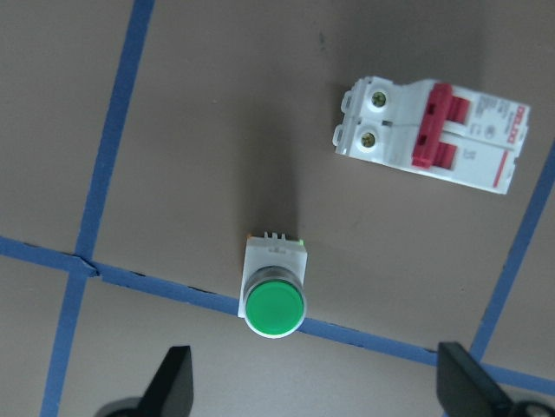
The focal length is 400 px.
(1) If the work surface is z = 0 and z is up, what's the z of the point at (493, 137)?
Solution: It's 6.4 cm up.
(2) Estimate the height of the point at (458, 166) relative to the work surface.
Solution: It's 6.5 cm up.
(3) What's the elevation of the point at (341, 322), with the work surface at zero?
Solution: It's 0.0 cm up.
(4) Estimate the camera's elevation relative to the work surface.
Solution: It's 21.7 cm up.
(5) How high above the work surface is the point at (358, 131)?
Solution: It's 4.2 cm up.
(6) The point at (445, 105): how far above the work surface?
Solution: It's 7.2 cm up.
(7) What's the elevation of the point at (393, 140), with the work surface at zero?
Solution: It's 4.7 cm up.
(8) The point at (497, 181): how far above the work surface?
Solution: It's 6.4 cm up.
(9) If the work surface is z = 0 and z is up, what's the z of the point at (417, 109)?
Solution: It's 6.3 cm up.
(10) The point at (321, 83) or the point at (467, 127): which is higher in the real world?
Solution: The point at (467, 127) is higher.
